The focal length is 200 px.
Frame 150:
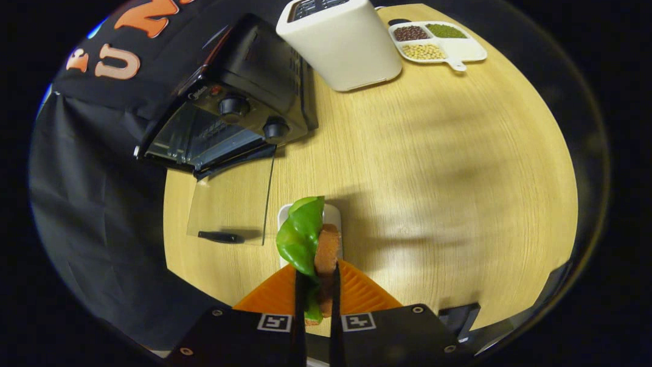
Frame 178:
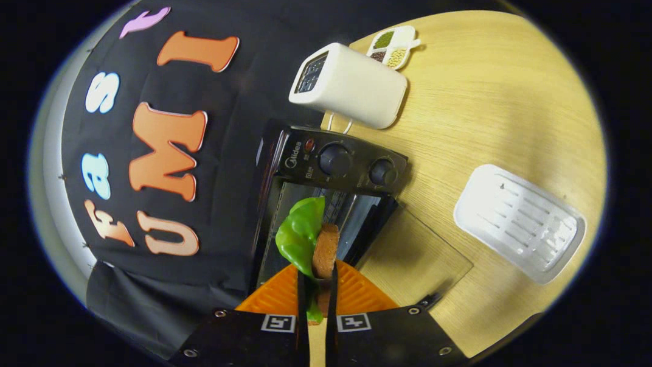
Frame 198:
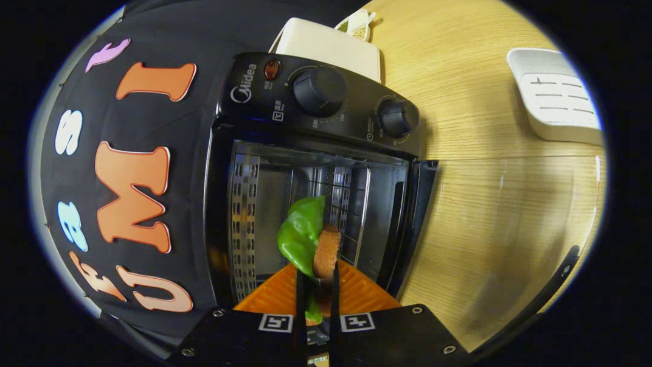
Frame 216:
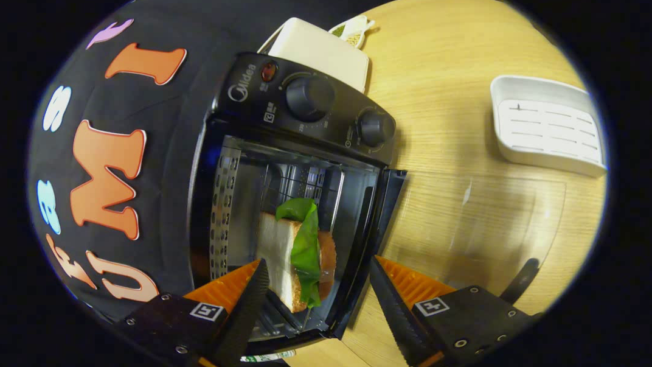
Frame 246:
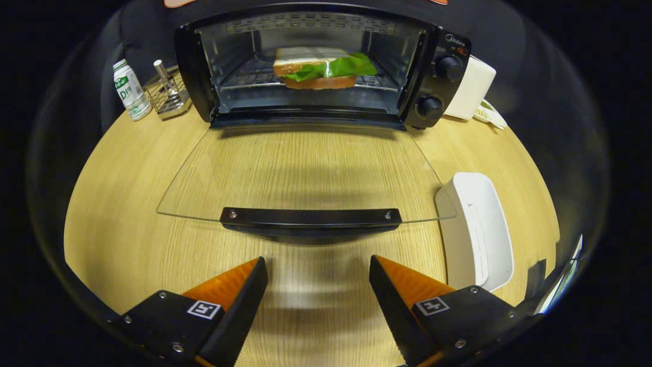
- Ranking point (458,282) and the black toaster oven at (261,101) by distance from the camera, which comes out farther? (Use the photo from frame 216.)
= point (458,282)
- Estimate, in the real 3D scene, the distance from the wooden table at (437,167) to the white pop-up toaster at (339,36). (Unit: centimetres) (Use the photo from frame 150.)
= 20.6
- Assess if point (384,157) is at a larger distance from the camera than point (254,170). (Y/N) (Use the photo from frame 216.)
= N.
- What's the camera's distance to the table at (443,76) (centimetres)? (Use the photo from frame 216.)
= 17.5
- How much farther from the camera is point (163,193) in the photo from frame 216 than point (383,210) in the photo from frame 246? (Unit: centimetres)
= 28.0
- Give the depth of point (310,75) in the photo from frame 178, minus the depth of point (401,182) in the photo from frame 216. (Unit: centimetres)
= 11.0
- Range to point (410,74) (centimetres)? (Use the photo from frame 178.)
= 29.6
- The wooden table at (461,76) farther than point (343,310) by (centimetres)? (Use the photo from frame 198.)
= 6.5
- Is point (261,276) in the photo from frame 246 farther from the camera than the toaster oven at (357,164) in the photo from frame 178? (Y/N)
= N.
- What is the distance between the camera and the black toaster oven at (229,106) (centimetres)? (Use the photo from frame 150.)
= 17.8
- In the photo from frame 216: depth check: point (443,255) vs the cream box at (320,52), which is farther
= cream box at (320,52)
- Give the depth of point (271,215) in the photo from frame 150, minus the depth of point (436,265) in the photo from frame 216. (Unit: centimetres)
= 15.3
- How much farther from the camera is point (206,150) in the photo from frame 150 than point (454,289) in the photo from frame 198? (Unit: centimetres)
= 24.5
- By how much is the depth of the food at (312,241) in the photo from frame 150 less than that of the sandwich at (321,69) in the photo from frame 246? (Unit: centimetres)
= 4.3
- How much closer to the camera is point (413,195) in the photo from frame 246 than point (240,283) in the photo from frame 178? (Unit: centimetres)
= 70.3
